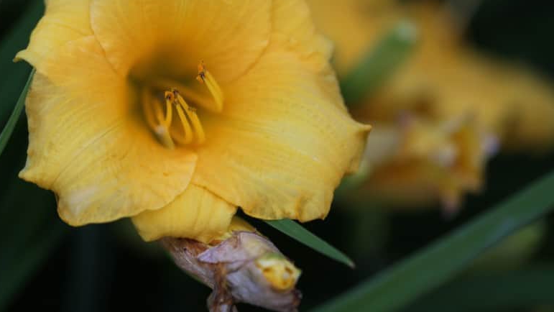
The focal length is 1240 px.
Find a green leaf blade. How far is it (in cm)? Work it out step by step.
Pixel: (310, 240)
Edges: (264, 220), (353, 264)
Apparent span = sqrt((353 - 264)^2 + (264 - 220)^2) = 99 px
Actual span: about 2.0 cm
Depth = focal length * actual span / apparent span = 1240 * 2.0 / 99 = 25.1 cm
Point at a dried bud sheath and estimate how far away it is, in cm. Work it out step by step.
Pixel: (240, 270)
Edges: (162, 244), (300, 293)
Apparent span = sqrt((300 - 162)^2 + (293 - 244)^2) = 146 px
Actual span: about 2.8 cm
Depth = focal length * actual span / apparent span = 1240 * 2.8 / 146 = 23.8 cm
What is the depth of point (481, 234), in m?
0.279
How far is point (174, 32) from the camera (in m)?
0.262
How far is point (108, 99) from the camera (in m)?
0.250
